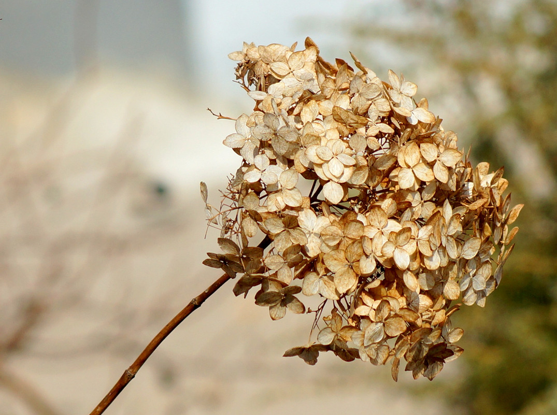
i need the depth for the dried plant debris
Roughly is fine. Write numbers in words. Answer: Thirty-seven centimetres
Next: overall length of the dried plant debris. Roughly is fine. Write numbers in words. Answer: Seventeen centimetres
Judging by the image, how wide do you think the dried plant debris is? Roughly is fine. Write numbers in words. Answer: Twelve centimetres
